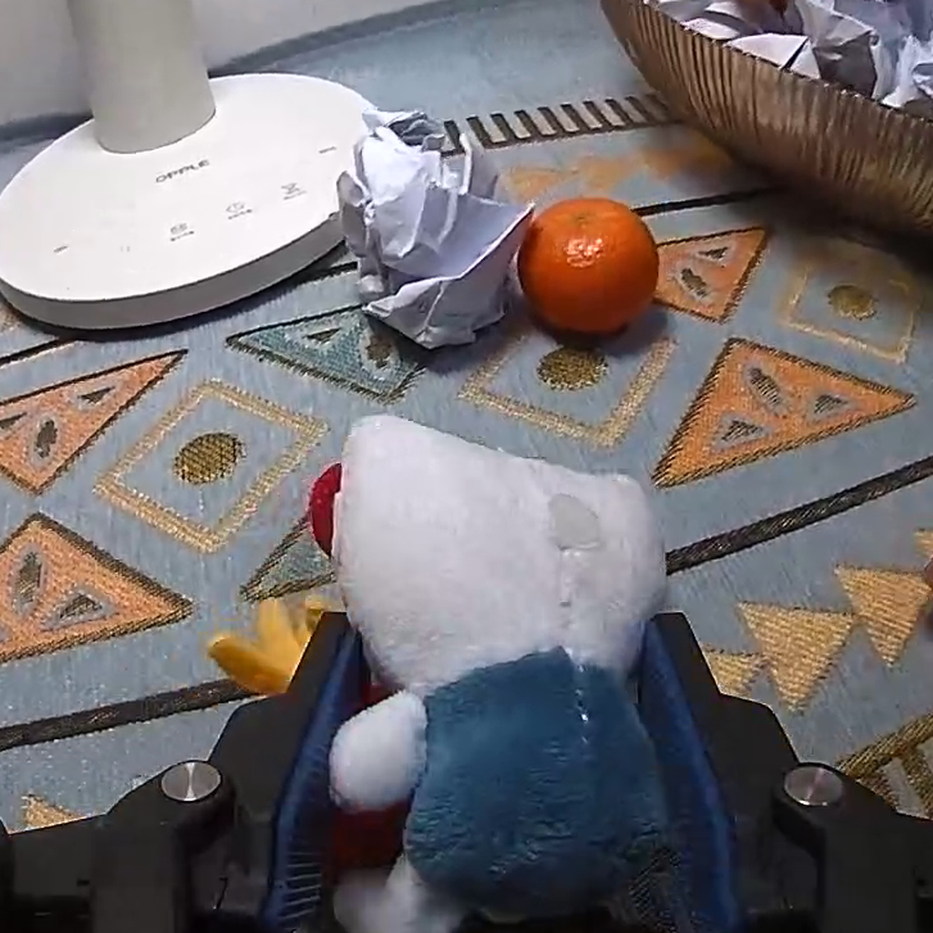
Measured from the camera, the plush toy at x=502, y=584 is 10cm away.
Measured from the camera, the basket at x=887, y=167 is 20cm away.
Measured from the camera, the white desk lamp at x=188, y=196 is 25cm away.
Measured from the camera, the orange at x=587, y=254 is 20cm away.
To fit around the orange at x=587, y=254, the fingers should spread 4cm.
